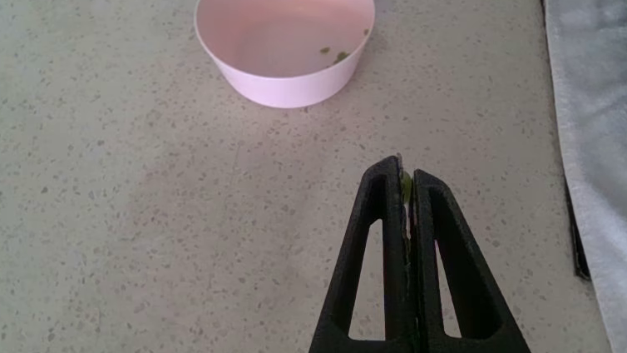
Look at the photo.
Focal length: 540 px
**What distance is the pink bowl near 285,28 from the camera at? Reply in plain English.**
Looking through the camera, the pink bowl near 285,28 is about 42 cm away.

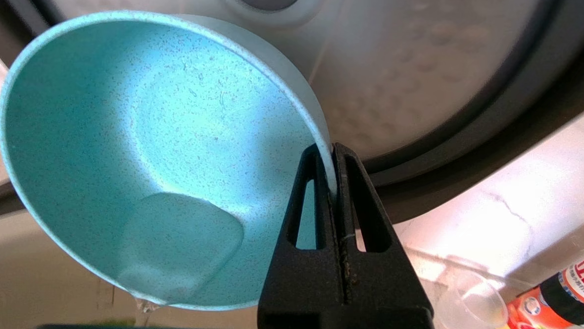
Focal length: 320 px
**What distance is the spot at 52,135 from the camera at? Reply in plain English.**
Looking through the camera, the spot at 52,135 is about 13 cm away.

